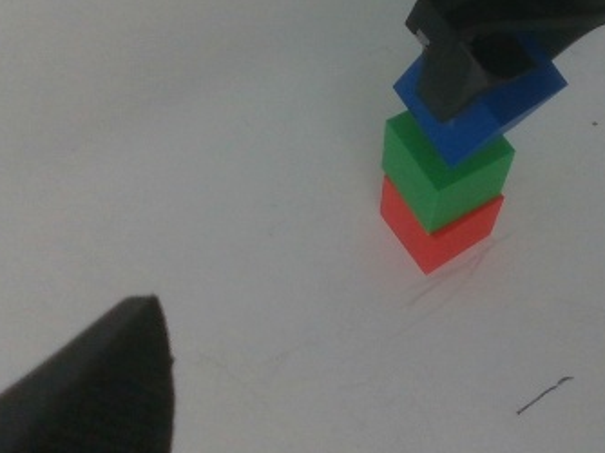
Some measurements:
Check the distance from my fingertips to the red cube @ x=437, y=247. A rough figure will do.
0.35 m

